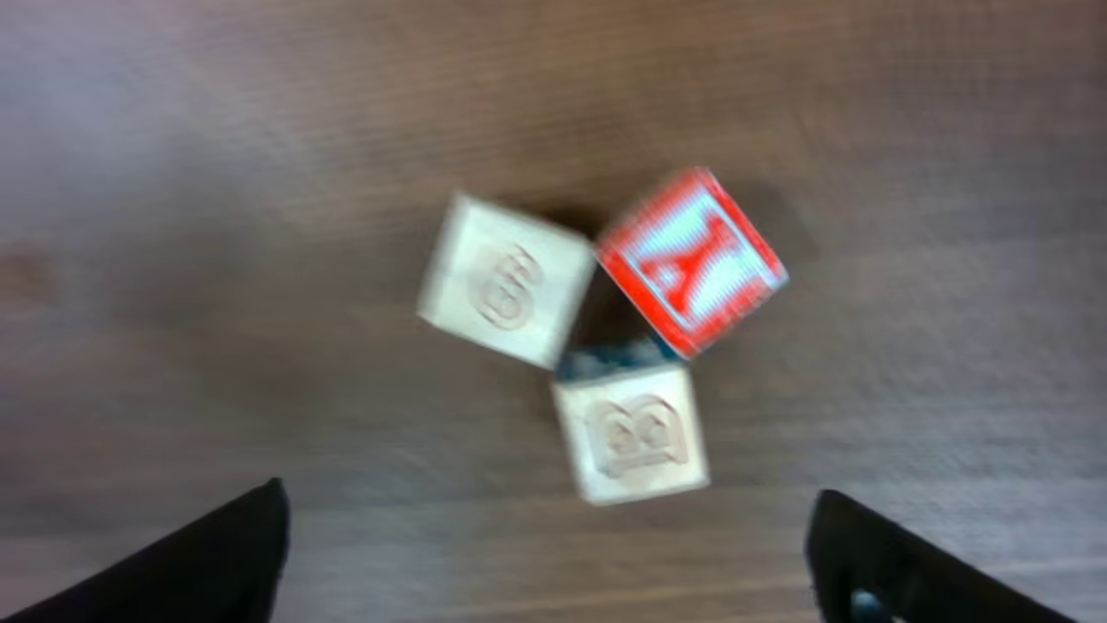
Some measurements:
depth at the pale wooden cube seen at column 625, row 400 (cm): 12.7
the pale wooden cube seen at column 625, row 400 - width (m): 0.029
